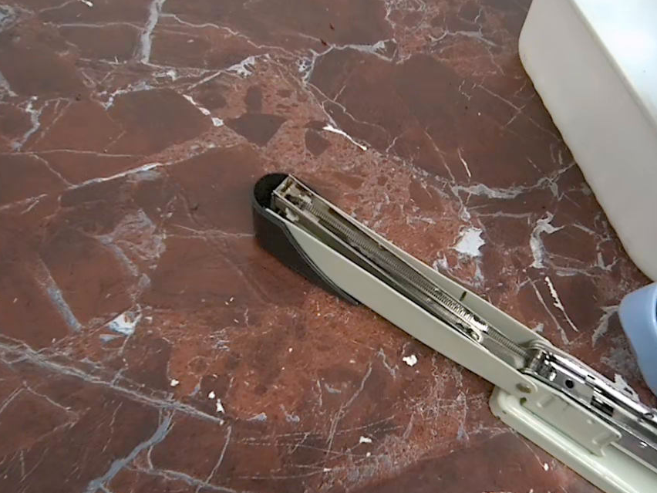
As seen in the photo, which lies farther from the camera: the point at (214, 101) or the point at (520, 29)?
(A) the point at (214, 101)
(B) the point at (520, 29)
B
For this image, determine the depth of the point at (473, 180).
(A) 305 millimetres
(B) 157 millimetres
(C) 81 millimetres
A
State how much farther from the camera the point at (331, 291) is than the point at (308, 484).
(A) 48 millimetres
(B) 27 millimetres
A
